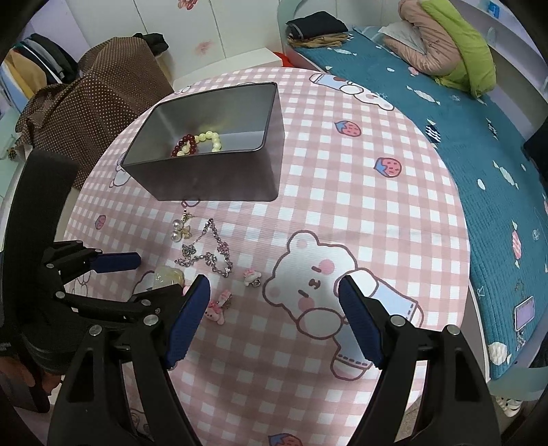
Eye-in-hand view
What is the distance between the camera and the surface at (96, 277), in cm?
Approx. 19.1 cm
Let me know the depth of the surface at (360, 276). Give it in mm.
Approx. 156 mm
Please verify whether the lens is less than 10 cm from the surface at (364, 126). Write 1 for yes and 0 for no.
0
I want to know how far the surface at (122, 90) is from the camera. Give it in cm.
Approx. 46.2 cm
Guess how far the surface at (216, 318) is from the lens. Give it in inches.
Approx. 6.1 in
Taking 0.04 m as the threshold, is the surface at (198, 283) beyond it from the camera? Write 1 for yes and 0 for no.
1
